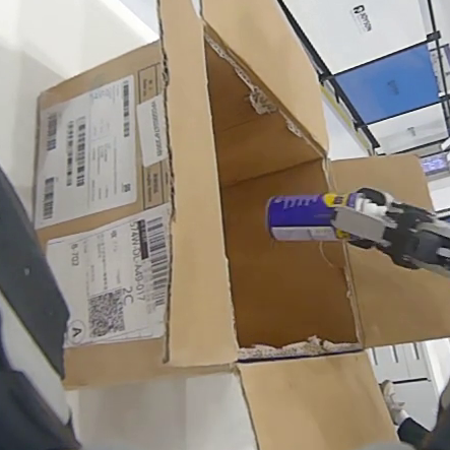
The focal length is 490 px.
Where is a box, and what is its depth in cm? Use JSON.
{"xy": [220, 71], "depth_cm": 41.8}
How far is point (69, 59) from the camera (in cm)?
45.3
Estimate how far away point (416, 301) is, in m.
0.562
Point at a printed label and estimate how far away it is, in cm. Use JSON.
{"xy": [112, 272], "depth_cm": 31.7}
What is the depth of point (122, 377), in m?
0.292
